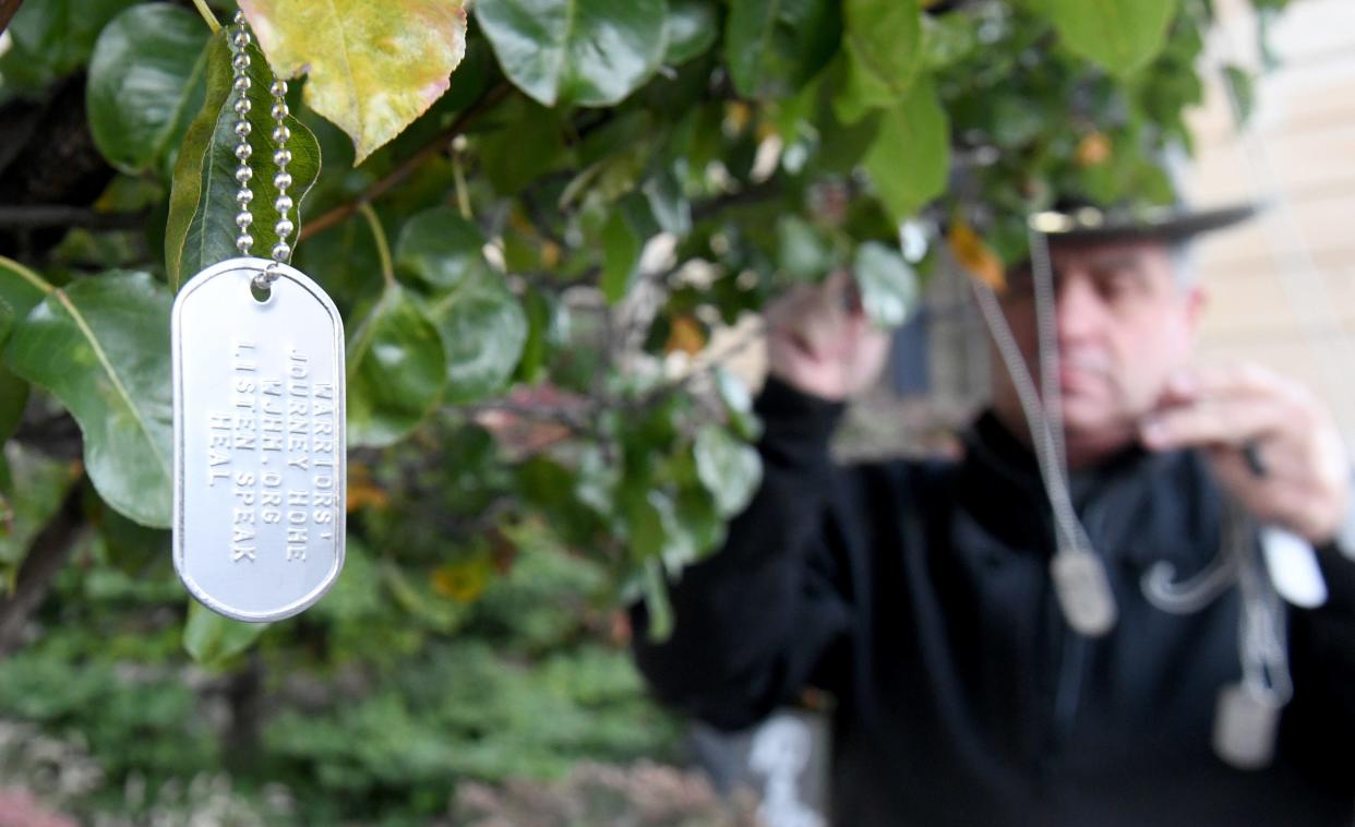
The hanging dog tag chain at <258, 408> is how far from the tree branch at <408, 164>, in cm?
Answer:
About 10.2 cm
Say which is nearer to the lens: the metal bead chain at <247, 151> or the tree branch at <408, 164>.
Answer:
The metal bead chain
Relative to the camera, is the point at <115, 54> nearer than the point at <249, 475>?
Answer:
No
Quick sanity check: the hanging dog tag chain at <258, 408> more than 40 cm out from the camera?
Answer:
No
